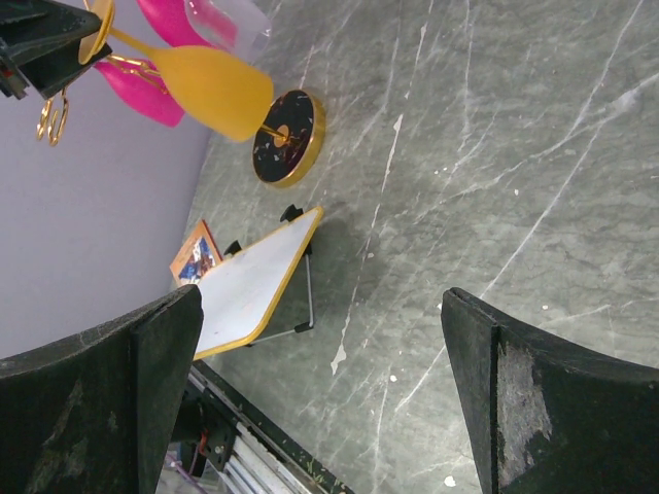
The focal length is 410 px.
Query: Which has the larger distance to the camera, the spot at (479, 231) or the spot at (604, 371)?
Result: spot at (479, 231)
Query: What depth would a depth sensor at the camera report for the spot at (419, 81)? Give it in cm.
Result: 48.1
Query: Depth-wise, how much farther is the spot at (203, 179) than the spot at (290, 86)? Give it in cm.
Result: 15.9
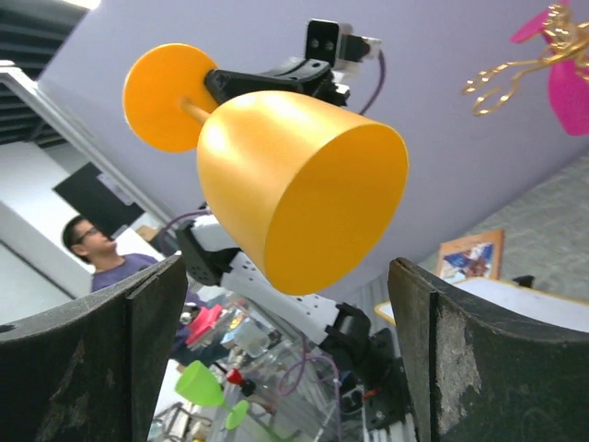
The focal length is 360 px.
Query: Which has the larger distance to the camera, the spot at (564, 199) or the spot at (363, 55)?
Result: spot at (564, 199)
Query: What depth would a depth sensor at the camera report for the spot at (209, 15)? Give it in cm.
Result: 70.2
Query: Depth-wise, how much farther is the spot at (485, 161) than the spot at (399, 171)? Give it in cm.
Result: 59.4
